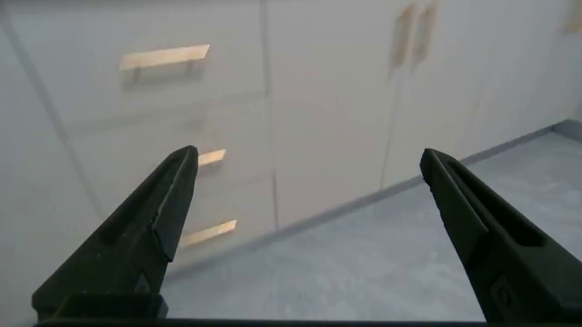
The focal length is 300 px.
The cabinet drawers at pixel 164,59 lies at roughly 56.7cm from the camera.
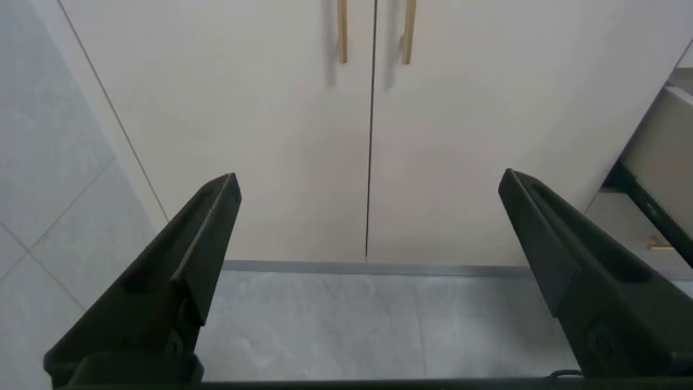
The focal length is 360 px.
The cabinet doors at pixel 378,119 lies at roughly 53.8cm from the camera.
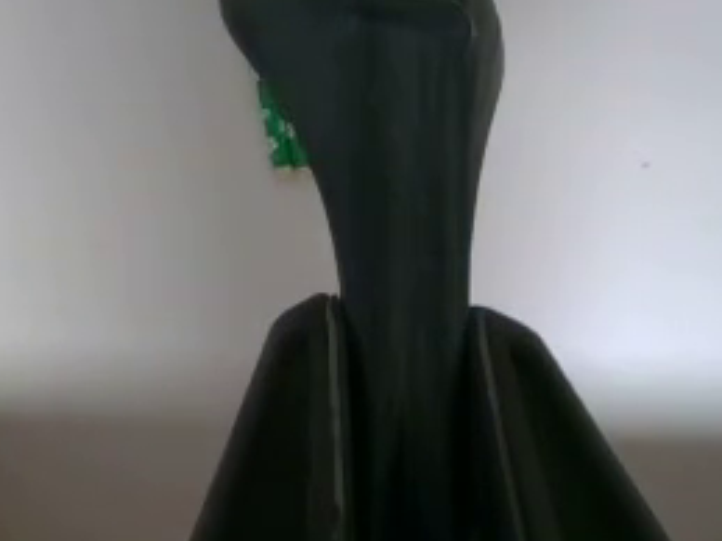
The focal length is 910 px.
The drawer floor at pixel 676,221 lies at roughly 30.6cm from the camera.
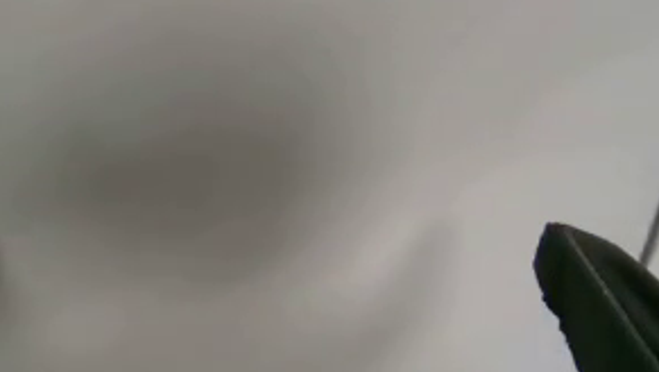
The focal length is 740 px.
The spot at pixel 576,128 lies at roughly 20.7cm from the camera.
